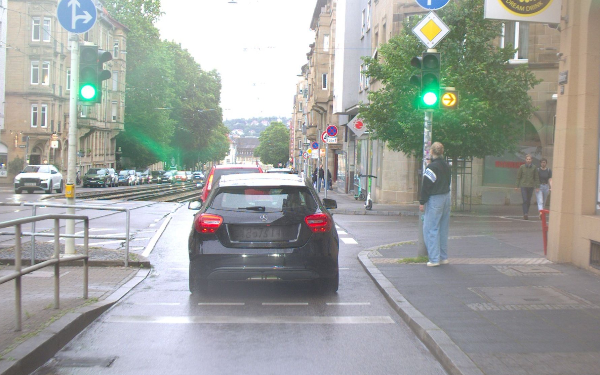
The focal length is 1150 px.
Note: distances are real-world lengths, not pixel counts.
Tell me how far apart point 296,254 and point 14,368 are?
17.4ft

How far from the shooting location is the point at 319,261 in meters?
12.8

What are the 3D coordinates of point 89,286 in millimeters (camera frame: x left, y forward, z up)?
(2308, 12639, -1084)

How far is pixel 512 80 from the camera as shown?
35569mm

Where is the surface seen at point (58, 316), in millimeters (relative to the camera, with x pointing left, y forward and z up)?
(2208, 10525, -1169)

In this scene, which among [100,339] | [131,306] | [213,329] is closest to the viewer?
[100,339]

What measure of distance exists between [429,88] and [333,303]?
25.9 meters

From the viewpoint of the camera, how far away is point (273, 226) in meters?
12.8

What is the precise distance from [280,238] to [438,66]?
2310 centimetres

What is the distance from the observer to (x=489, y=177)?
137 ft

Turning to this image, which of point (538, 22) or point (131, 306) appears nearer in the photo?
point (131, 306)

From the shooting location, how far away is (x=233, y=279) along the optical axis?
42.1ft

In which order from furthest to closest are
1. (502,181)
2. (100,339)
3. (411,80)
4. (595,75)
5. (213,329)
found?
(502,181)
(411,80)
(595,75)
(213,329)
(100,339)

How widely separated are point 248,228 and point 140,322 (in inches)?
83.2

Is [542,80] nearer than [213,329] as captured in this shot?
No

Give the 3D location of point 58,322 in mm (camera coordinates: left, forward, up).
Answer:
(2142, 10224, -1191)

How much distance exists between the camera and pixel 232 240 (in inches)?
507

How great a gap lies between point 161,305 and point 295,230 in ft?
5.55

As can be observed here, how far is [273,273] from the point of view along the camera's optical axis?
12.7 m

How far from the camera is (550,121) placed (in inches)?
1566

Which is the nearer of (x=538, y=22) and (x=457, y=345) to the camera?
(x=457, y=345)

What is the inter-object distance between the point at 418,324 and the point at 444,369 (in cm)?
211

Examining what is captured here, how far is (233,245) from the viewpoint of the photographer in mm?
12842
